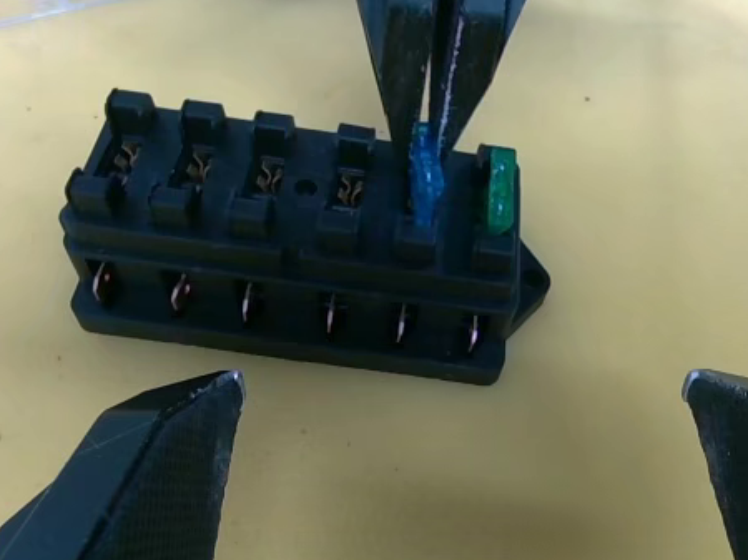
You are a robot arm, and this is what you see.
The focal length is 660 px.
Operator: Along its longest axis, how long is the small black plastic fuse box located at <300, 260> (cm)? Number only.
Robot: 9.9
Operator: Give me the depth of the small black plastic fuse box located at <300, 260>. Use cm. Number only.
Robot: 12.3
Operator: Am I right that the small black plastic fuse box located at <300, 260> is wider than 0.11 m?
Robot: No
